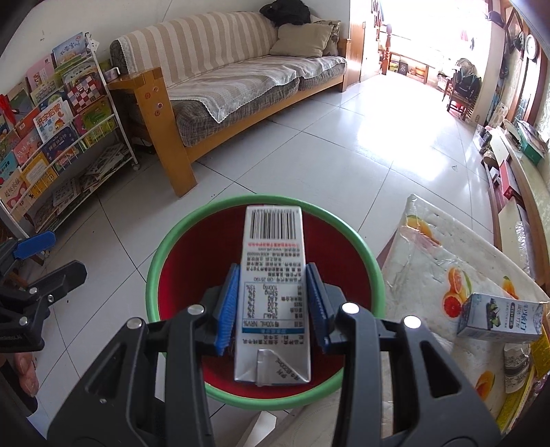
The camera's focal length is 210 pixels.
> What distance is the surface at x=372, y=311 from the camera at?
~6.4 in.
> Using depth, how far is the surface at x=388, y=52 from the surface at x=405, y=221?
~153.0 in.
> Is the surface at x=342, y=342 more remote from the camera than the surface at x=98, y=246? Answer yes or no.
No.
> Less than 60 in between the lens and the surface at x=239, y=152? Answer yes or no.
Yes.
> How much greater is the camera distance to the surface at x=405, y=221 than to the surface at x=290, y=270?
~6.3 in.
> In this picture, how far from the camera is the surface at x=388, y=52?
~92.9 in.
> Straight-line distance, the surface at x=372, y=311 to the surface at x=98, y=246?
~43.9 in.
